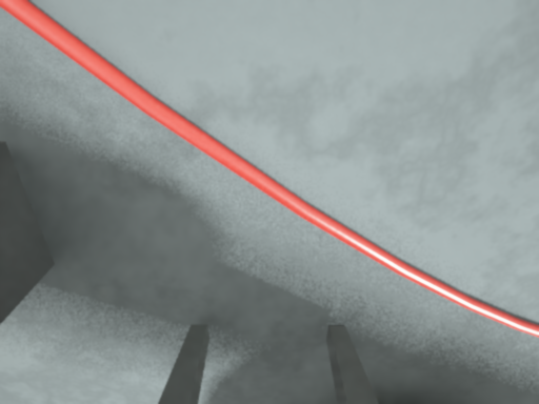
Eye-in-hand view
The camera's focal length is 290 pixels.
Only counting the approach direction, the point at column 494, row 390 is forward of the fingertip plane by 5 mm.
Only counting the approach direction, the point at column 308, row 389 is forward of the fingertip plane by 5 mm.
To line the gripper up with the point at column 494, row 390, it should move 118 mm right and 58 mm down.
